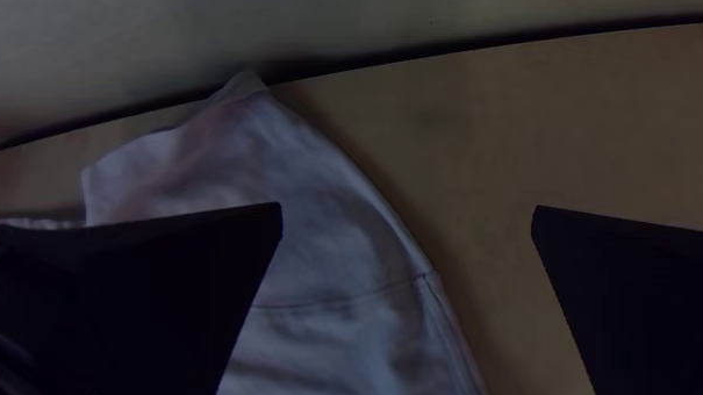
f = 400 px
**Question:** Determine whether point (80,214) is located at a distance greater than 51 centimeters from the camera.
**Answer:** No

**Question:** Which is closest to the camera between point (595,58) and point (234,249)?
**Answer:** point (234,249)

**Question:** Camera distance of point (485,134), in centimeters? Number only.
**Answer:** 20.9

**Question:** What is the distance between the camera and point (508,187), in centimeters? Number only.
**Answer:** 20.3

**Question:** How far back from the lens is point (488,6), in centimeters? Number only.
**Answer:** 19.5

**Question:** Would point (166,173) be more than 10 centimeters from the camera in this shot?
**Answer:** Yes

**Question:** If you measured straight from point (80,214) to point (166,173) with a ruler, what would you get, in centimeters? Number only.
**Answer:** 13.8

